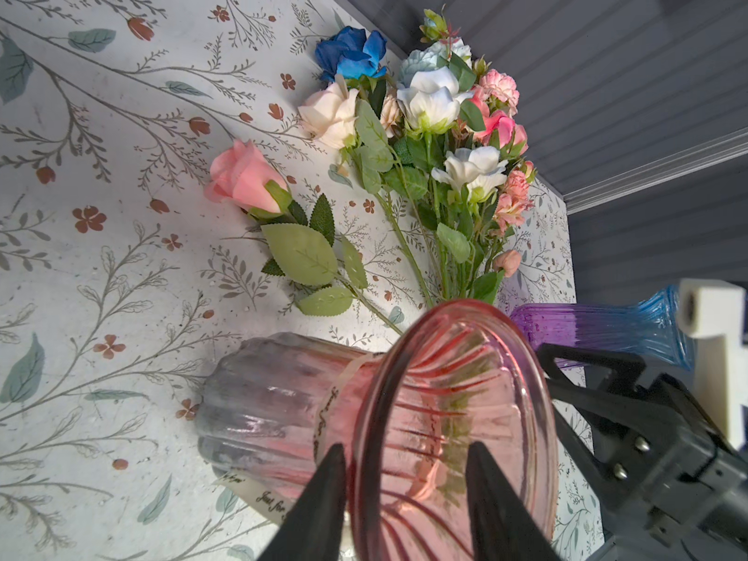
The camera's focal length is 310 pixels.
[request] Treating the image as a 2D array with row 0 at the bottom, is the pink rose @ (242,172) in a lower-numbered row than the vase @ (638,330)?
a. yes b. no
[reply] b. no
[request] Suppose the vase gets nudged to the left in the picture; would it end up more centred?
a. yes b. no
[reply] a. yes
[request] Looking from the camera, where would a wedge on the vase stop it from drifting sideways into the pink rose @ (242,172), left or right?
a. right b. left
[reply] b. left
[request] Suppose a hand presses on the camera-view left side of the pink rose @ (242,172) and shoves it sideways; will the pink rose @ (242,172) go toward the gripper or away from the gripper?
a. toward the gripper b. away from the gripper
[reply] a. toward the gripper
